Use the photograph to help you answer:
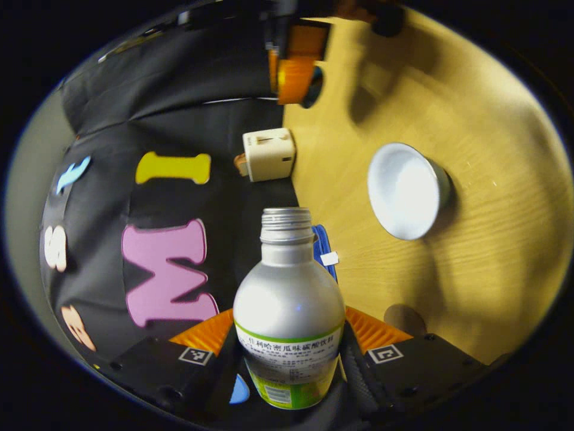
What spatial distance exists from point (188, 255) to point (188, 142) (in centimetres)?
45.1

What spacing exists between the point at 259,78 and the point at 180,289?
84.8cm

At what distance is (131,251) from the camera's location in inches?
12.35

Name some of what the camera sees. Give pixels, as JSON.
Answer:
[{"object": "water bottle", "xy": [289, 311]}, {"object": "coaster", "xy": [405, 317]}]

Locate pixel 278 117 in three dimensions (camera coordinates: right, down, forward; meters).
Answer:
(-0.033, -0.437, 0.661)

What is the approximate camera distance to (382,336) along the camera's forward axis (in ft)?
0.23

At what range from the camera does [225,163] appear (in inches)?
20.04

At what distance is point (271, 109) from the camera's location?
2.156 ft

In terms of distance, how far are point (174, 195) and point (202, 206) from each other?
3.36 inches

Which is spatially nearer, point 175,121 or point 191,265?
point 191,265

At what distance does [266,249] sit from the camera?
0.286ft

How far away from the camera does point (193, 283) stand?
1.060 ft

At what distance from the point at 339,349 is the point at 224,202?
42.5cm

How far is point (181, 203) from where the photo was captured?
0.41 meters

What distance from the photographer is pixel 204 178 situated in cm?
46.4

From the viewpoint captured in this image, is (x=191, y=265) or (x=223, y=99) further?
(x=223, y=99)

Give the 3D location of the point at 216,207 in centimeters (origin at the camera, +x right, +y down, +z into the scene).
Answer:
(-16.8, -2.2, 43.1)
